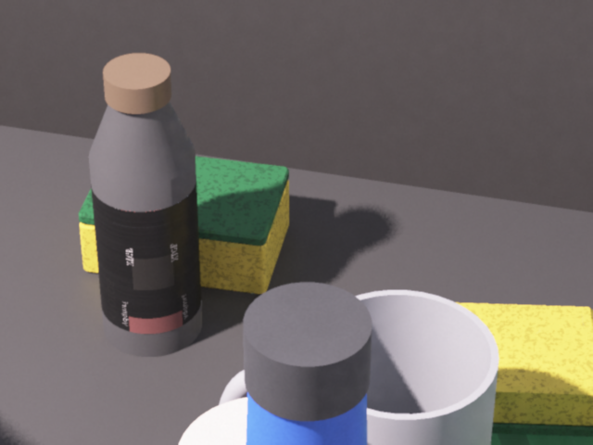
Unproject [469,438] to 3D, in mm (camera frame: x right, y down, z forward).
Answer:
(69, 86, 687)

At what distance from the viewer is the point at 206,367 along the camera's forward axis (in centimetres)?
83.6

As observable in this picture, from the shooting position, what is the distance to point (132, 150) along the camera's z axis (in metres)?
0.775

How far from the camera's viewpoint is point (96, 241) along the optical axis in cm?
81.9

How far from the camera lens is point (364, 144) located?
1249 mm

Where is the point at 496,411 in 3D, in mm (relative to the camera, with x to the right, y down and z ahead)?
(91, 86, 790)

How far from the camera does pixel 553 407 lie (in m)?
0.787

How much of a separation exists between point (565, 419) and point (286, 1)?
19.19 inches

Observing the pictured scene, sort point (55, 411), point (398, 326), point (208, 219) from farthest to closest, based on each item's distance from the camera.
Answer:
point (208, 219) > point (55, 411) > point (398, 326)

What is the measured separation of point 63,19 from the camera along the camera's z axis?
1.249 m

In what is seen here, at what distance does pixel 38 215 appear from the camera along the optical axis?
932 mm

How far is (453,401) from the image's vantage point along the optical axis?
0.748 meters

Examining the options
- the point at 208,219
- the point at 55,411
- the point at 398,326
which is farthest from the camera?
the point at 208,219

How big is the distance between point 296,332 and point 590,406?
0.413 meters

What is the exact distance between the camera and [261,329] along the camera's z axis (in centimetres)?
40.0

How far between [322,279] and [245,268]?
45mm

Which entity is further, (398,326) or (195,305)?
(195,305)

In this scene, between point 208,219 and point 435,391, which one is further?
point 208,219

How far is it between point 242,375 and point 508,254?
0.240m

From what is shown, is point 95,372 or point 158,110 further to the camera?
point 95,372

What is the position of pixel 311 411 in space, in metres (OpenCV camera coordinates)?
(0.004, 0.043, 0.398)

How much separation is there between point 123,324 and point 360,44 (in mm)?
425

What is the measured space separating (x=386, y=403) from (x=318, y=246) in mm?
165
